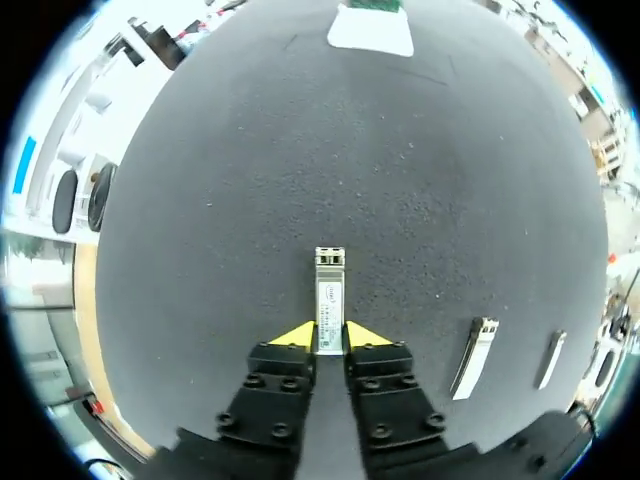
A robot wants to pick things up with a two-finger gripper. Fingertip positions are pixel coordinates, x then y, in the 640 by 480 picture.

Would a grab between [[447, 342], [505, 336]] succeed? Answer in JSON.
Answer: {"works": true}

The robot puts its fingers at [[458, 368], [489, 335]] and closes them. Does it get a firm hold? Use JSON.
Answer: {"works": false, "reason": "too_narrow"}

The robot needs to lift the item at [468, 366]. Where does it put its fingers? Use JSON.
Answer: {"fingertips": [[459, 348], [488, 355]]}

